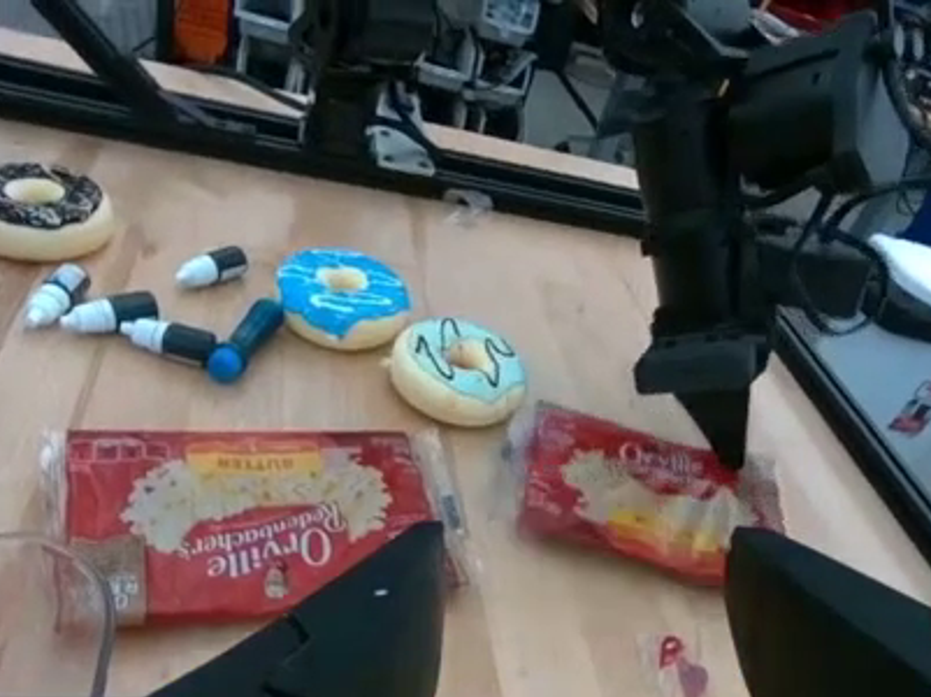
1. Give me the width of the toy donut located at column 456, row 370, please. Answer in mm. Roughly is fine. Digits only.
81
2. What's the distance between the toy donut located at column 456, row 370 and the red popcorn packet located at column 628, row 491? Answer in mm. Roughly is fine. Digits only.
119
